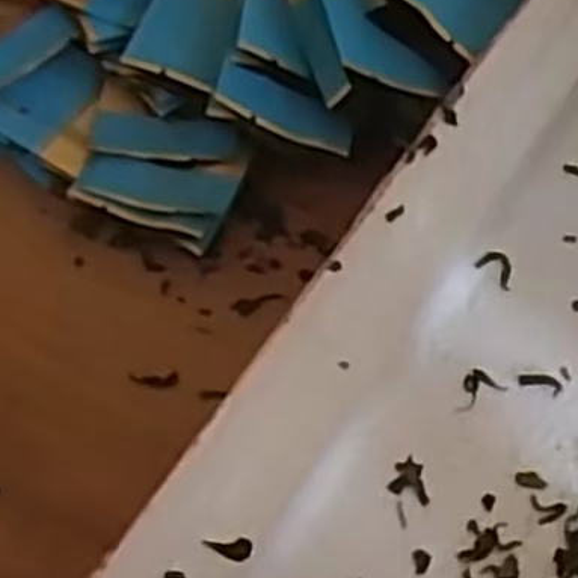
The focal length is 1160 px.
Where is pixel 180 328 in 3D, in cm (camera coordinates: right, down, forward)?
(-3.9, 1.5, 43.6)

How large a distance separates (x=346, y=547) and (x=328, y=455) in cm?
2.9

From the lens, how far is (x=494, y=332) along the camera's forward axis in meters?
0.405

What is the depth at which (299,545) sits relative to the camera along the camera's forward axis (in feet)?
1.188

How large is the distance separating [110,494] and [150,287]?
0.080 m

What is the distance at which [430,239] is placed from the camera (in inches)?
15.69

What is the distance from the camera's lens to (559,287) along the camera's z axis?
1.358 ft

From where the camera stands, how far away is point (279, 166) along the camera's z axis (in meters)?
0.465

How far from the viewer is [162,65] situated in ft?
1.485

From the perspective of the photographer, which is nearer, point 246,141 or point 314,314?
point 314,314

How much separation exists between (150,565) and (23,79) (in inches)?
8.50

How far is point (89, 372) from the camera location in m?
0.426

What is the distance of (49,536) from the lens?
40.0 cm

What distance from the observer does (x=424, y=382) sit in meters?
0.395

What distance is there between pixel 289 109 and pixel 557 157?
4.06 inches

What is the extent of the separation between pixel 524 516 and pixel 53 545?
0.514 feet

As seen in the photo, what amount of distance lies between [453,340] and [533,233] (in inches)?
2.13

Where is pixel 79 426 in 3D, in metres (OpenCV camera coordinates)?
(-0.073, 0.048, 0.417)

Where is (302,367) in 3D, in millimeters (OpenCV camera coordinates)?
(5, 25, 372)
